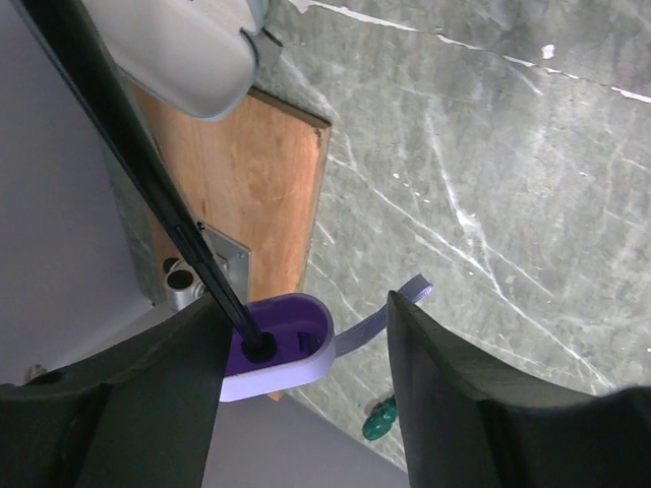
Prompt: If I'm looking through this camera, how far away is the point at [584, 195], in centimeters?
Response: Somewhere near 26.3 centimeters.

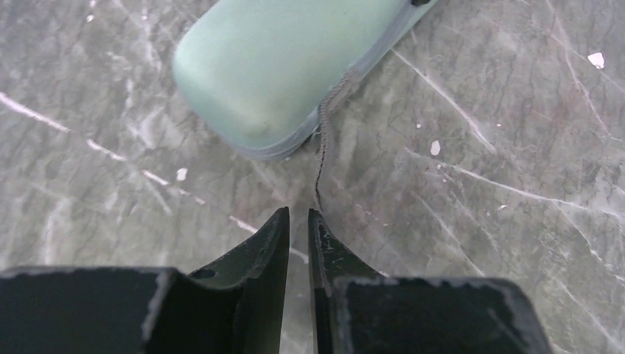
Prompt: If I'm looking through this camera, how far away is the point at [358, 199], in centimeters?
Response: Somewhere near 17.3 centimeters.

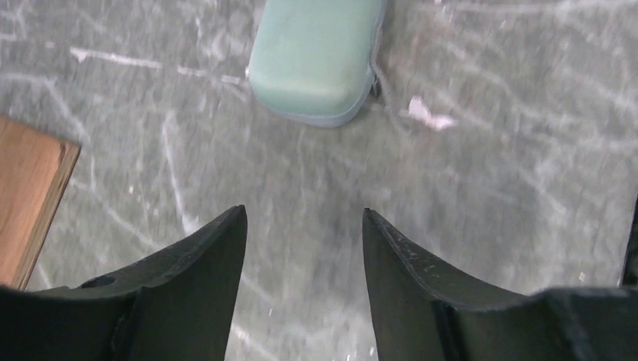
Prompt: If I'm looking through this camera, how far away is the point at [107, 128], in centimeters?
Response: Somewhere near 29.9 centimeters.

